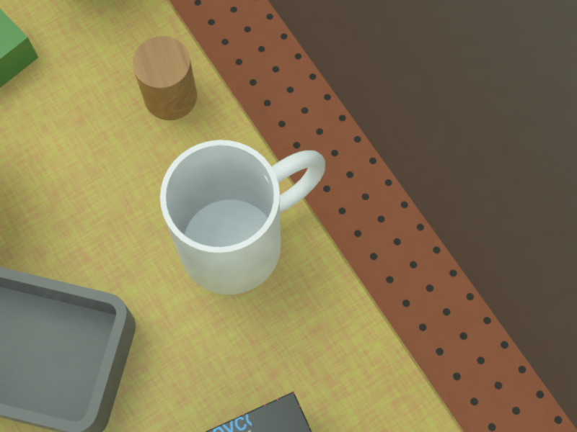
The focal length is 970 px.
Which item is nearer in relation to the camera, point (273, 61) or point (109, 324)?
point (109, 324)

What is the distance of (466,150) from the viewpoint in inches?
42.25

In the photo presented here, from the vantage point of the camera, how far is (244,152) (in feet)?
1.779

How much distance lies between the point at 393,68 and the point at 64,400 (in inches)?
26.31

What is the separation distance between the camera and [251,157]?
1.782ft

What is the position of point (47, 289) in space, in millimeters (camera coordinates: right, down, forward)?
(-143, 44, 580)

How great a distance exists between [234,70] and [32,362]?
87.4cm

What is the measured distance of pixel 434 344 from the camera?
50.74 inches

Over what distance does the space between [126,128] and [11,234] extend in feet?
0.333

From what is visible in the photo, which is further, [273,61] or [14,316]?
[273,61]

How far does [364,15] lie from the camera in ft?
3.694

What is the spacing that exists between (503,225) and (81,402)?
2.075 ft

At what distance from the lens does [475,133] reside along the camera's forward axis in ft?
3.358

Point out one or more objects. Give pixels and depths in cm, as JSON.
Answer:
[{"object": "cylinder", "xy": [165, 78], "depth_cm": 60.4}]

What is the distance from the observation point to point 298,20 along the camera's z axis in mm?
1368

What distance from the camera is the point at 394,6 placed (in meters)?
1.034

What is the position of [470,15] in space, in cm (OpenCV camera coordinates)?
(16.6, -18.3, 88.6)

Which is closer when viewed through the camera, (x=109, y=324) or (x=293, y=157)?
(x=293, y=157)
